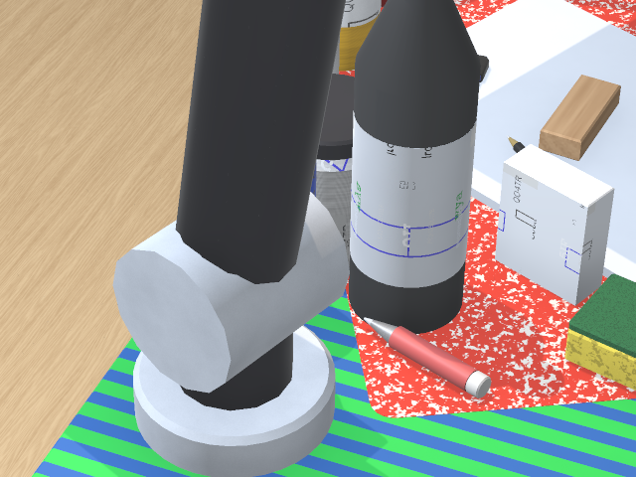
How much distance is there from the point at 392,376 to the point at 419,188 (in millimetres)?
127

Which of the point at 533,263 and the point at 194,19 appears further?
the point at 194,19

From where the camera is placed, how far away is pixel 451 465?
113.3 cm

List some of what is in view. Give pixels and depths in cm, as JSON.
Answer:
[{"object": "box", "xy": [554, 224], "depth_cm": 122.4}, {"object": "marker", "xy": [433, 358], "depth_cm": 118.6}]

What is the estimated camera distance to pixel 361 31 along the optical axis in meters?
1.443

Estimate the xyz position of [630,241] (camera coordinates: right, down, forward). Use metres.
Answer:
(0.214, 0.002, 1.289)

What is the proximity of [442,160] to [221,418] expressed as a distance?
0.673 ft

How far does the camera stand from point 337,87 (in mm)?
1253

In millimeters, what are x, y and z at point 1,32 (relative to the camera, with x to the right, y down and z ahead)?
(-530, -345, 3146)

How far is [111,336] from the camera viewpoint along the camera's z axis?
2558 millimetres

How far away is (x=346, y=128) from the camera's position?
3.992 feet

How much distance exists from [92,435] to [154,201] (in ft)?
5.434

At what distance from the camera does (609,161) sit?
53.56 inches

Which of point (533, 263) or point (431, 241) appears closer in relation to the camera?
point (431, 241)

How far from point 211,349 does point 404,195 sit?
0.174 meters

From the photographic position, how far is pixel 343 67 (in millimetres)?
1459

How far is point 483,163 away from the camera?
1.357 metres

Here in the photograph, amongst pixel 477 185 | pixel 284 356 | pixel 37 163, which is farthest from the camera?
pixel 37 163
